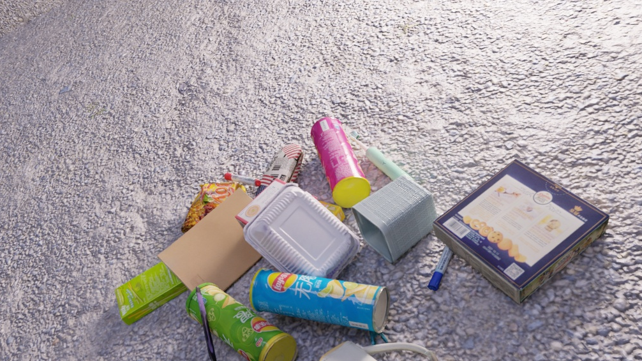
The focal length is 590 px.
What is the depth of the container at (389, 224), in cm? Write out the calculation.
Opposite edges: (365, 240), (431, 195)
True size parallel to the image plane ≈ 13.3 cm
Apparent size = √((431 − 365)² + (240 − 195)²) = 80 px
Depth = focal length × true size / apparent size = 590 × 13.3 / 80 = 98.1 cm
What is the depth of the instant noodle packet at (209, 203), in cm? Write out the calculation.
Opposite edges: (181, 228), (245, 187)
True size parallel to the image plane ≈ 15.7 cm
Apparent size = √((245 − 181)² + (228 − 187)²) = 76 px
Depth = focal length × true size / apparent size = 590 × 15.7 / 76 = 121.9 cm
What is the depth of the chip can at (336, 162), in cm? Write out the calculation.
Opposite edges: (317, 120), (356, 203)
True size parallel to the image plane ≈ 17.9 cm
Apparent size = √((356 − 317)² + (203 − 120)²) = 92 px
Depth = focal length × true size / apparent size = 590 × 17.9 / 92 = 114.8 cm
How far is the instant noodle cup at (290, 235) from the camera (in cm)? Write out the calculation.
Opposite edges: (254, 198), (339, 274)
True size parallel to the image plane ≈ 18.9 cm
Apparent size = √((339 − 254)² + (274 − 198)²) = 114 px
Depth = focal length × true size / apparent size = 590 × 18.9 / 114 = 97.8 cm
